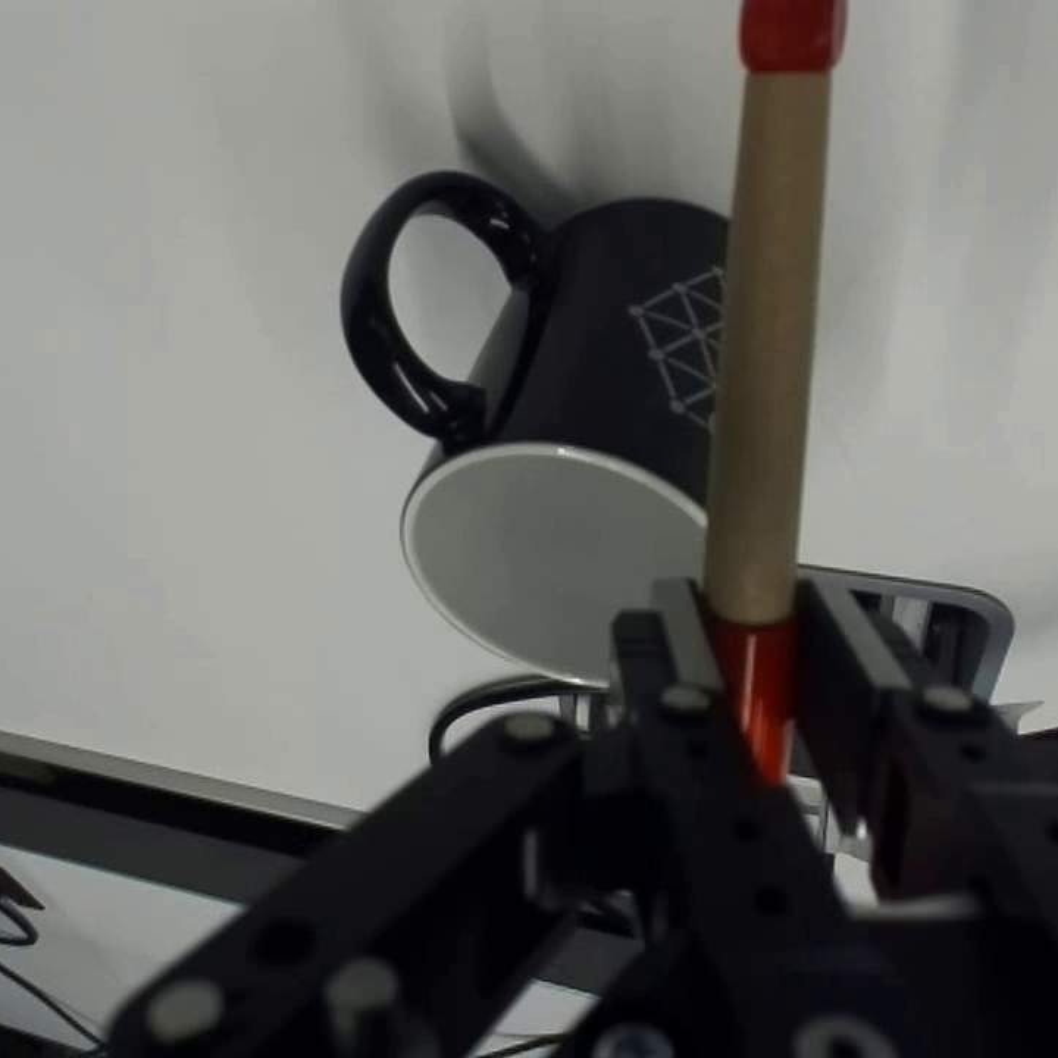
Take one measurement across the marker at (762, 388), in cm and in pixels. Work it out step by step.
Real size ≈ 1.3 cm
Opposite edges: (717, 385), (811, 392)
Size in the image = √((811 - 717)² + (392 - 385)²) = 94 px
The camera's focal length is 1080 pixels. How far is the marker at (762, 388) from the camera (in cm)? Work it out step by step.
Depth = focal length · real size / size in the image = 1080 · 1.3 / 94 = 14.9 cm
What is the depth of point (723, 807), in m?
0.101
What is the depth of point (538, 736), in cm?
11.9
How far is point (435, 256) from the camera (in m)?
0.311
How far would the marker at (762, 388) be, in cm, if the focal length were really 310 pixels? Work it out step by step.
Depth = focal length · real size / size in the image = 310 · 1.3 / 94 = 4.3 cm
